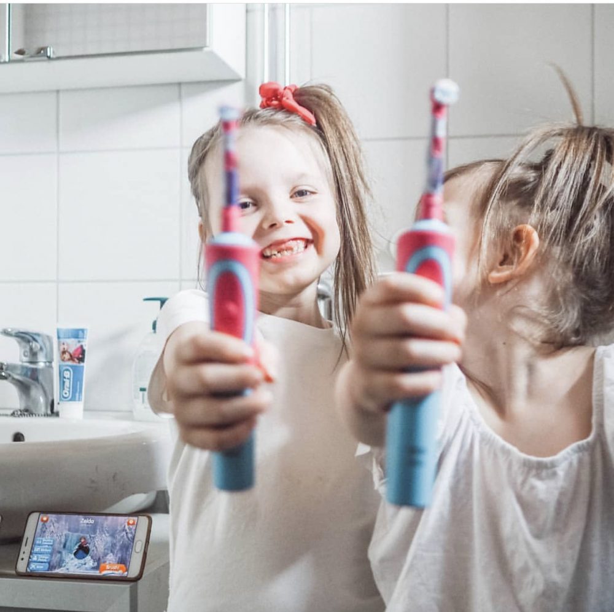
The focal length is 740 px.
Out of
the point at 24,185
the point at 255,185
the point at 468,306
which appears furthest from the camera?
the point at 24,185

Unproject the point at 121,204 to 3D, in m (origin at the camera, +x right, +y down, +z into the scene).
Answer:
(-0.26, -0.14, 1.04)

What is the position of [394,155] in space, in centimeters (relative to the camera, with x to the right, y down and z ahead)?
(11, -19, 95)

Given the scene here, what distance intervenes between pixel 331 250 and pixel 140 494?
0.51 metres

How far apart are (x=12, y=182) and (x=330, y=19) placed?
0.52m

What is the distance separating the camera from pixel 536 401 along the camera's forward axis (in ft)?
1.61

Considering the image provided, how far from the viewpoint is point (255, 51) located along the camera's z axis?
985 millimetres

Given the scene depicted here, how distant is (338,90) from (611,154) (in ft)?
1.92

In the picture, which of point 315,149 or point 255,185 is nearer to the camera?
point 255,185

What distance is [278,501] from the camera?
0.48 meters

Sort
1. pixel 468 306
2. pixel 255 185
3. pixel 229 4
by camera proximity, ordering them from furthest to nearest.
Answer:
pixel 229 4 → pixel 468 306 → pixel 255 185

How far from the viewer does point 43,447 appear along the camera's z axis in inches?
26.1

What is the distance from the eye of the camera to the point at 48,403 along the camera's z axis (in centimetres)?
99

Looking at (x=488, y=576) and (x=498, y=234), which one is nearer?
(x=498, y=234)

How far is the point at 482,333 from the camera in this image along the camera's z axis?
1.52ft

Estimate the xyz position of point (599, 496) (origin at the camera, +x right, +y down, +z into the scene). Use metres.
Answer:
(0.19, 0.12, 0.47)

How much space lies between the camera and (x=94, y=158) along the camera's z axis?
1.05 m

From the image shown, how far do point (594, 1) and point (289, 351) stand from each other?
356mm

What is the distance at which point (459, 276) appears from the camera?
40 cm

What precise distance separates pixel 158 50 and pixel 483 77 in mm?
406

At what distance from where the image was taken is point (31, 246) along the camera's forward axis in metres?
1.08

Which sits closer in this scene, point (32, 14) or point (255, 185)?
point (255, 185)

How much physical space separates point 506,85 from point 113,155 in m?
0.54
